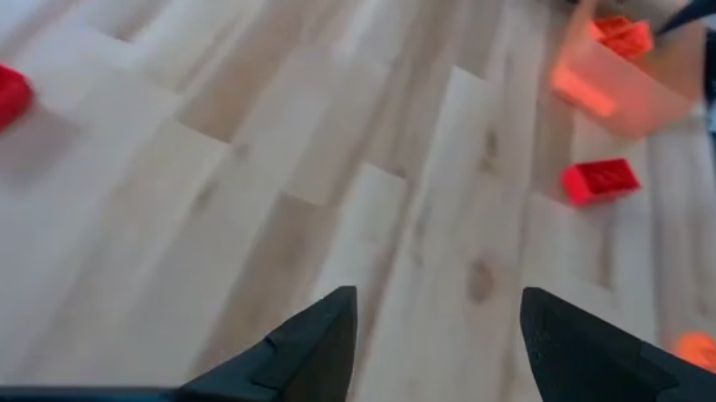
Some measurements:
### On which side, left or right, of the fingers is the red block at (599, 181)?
right

